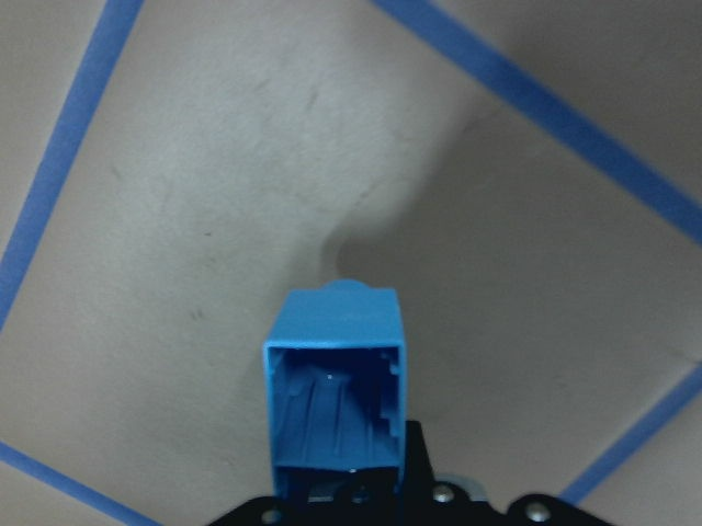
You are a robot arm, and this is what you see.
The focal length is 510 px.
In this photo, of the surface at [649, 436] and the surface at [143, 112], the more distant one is the surface at [649, 436].
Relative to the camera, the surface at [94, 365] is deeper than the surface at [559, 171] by 1.5 inches.
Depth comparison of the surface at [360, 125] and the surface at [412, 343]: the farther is the surface at [412, 343].
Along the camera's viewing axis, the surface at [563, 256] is 7.0 inches out.
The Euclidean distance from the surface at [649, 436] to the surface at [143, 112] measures 8.8 inches.
